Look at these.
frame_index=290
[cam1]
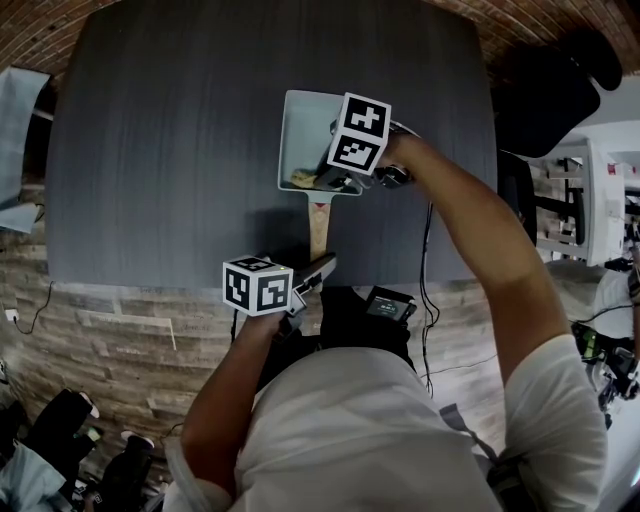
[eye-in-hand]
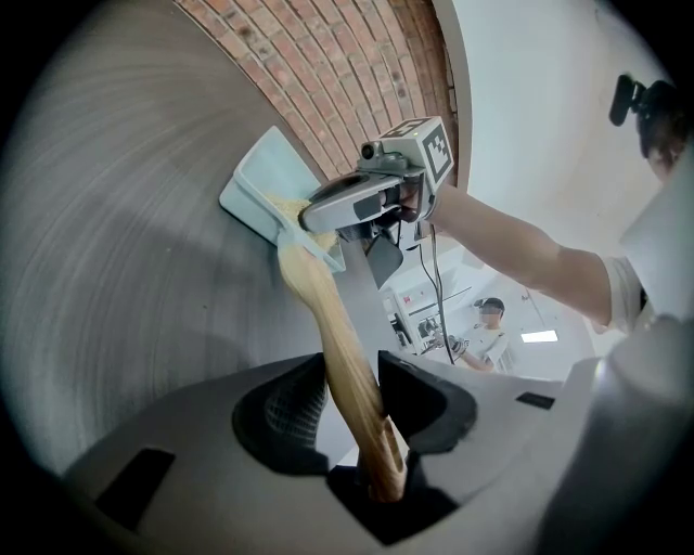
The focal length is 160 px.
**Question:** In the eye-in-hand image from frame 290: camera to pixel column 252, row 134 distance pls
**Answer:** 189 mm, roughly.

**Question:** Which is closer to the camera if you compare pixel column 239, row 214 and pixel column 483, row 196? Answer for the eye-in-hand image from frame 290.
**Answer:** Closer: pixel column 239, row 214

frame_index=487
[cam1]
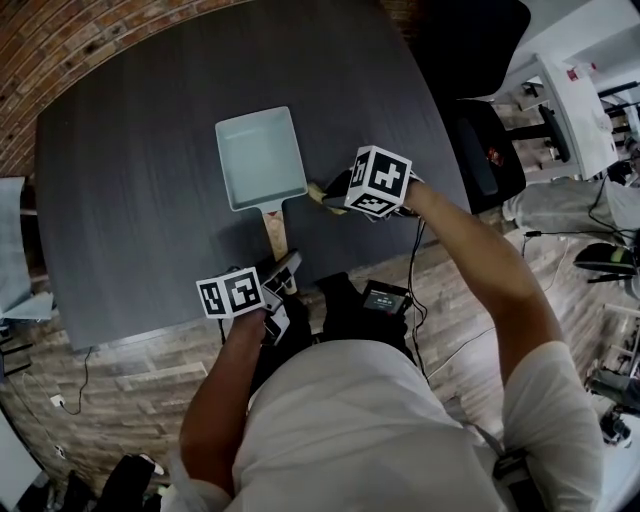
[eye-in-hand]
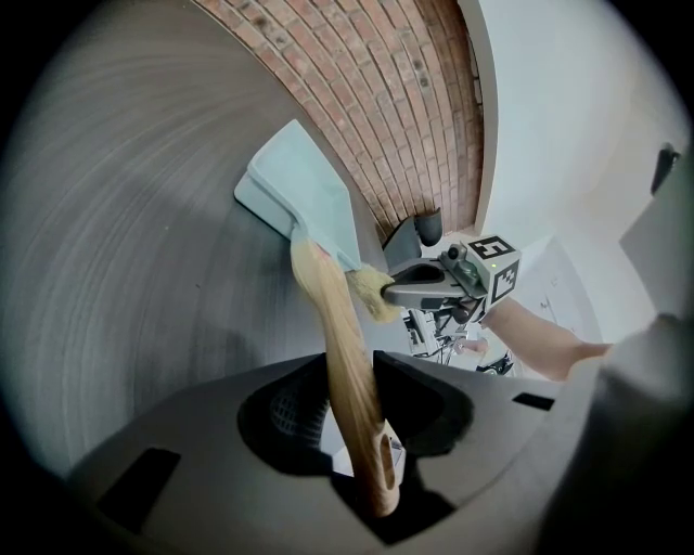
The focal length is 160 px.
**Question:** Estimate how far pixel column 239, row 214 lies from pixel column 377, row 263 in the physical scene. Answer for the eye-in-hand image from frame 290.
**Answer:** About 931 mm apart.

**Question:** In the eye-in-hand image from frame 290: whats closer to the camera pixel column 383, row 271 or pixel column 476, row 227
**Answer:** It's pixel column 476, row 227.

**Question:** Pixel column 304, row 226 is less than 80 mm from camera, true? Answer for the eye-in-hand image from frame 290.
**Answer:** no

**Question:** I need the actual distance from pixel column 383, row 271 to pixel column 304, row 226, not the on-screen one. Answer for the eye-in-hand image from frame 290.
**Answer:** I get 1021 mm.

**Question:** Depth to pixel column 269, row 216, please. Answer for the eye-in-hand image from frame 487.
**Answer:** The depth is 125 mm.

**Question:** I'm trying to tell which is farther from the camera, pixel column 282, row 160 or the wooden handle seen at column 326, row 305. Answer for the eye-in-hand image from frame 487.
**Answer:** Pixel column 282, row 160 sits farther back.

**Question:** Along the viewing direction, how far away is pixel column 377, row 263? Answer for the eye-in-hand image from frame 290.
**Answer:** It's 1003 mm away.

